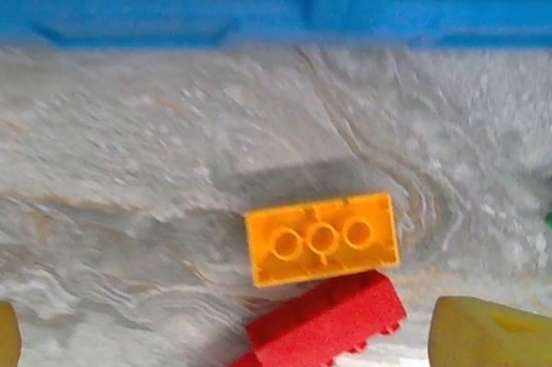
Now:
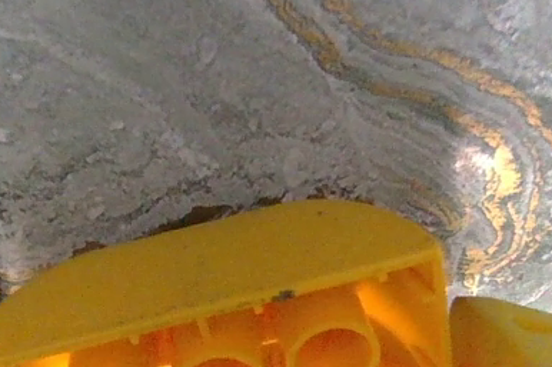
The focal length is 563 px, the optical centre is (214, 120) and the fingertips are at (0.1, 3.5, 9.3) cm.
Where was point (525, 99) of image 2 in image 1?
[419, 172]
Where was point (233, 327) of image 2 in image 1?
[328, 213]
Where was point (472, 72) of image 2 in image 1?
[401, 160]
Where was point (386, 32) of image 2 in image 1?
[374, 143]
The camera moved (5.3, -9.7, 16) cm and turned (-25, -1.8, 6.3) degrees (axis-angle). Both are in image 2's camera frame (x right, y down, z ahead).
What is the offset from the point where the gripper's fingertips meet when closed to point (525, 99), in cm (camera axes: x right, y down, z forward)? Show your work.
Match in image 1: (419, 172)
Lens distortion: small
Without the rotation = (419, 172) rotated by (25, 1.8, -6.3) degrees = (445, -109)
Parallax in y = -109 - 99 = -208 px
Pixels from centre = -109 - 120 = -229 px
Depth = (focal length × move down - pixels from centre × move ahead) / parallax = (563 × (-9.7) - (-229) × 16) / (-208) = (-5461.1 - (-3664)) / (-208) = -1797.1 / (-208) = 8.6 cm
Right of the camera = (x - centre x) × depth / focal length = (525 - 214) × 8.6 / 563 = 4.8 cm
Down from the camera = (y - centre y) × depth / focal length = (99 - 120) × 8.6 / 563 = -0.3 cm
Offset = (right, down, depth) - fingertips = (4.8, -0.3, 8.6) - (0.1, 3.5, 9.3) = (4.7, -3.8, -0.7) cm
If I closed now, would that point be between the fingertips? no
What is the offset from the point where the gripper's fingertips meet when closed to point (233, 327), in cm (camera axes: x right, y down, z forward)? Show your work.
Match in image 1: (328, 213)
Lens distortion: small
Without the rotation = (328, 213) rotated by (25, 1.8, -6.3) degrees = (346, -52)
Parallax in y = -52 - 327 = -379 px
Pixels from centre = -52 - 120 = -172 px
Depth = (focal length × move down - pixels from centre × move ahead) / parallax = (563 × (-9.7) - (-172) × 16) / (-379) = (-5461.1 - (-2752)) / (-379) = -2709.1 / (-379) = 7.1 cm
Right of the camera = (x - centre x) × depth / focal length = (233 - 214) × 7.1 / 563 = 0.2 cm
Down from the camera = (y - centre y) × depth / focal length = (327 - 120) × 7.1 / 563 = 2.6 cm
Offset = (right, down, depth) - fingertips = (0.2, 2.6, 7.1) - (0.1, 3.5, 9.3) = (0.1, -0.9, -2.2) cm
If I closed now, would that point be between the fingertips? maybe
